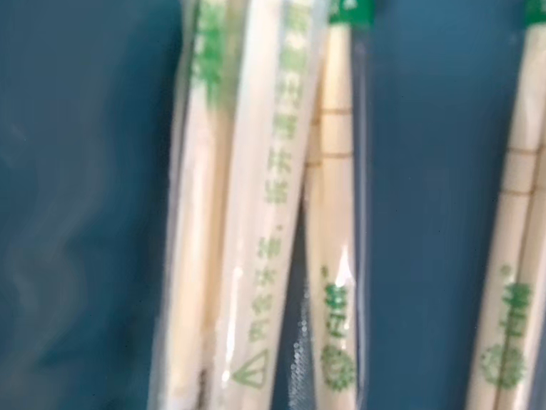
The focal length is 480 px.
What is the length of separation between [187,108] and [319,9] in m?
0.027

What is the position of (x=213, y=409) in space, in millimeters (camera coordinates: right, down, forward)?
(-12, 39, 96)

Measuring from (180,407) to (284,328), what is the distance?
2.5 centimetres

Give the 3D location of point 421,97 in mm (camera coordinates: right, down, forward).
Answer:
(27, -18, 87)

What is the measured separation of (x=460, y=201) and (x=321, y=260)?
0.093ft

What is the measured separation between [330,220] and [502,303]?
3.6cm

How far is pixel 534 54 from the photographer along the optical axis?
0.264ft

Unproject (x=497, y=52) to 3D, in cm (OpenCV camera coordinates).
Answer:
(4.0, -2.5, 8.4)

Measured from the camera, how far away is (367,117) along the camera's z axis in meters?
0.088

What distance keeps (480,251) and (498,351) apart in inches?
0.73

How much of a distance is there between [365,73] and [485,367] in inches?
2.26

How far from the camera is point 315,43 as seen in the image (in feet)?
0.272

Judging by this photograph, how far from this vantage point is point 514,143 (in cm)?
8.4

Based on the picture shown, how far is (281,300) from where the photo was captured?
9.3 cm

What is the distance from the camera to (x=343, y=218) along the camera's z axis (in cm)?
8.9

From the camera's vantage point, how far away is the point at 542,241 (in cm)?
8.3

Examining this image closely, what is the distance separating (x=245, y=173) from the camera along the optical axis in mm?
88

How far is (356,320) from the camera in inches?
3.69
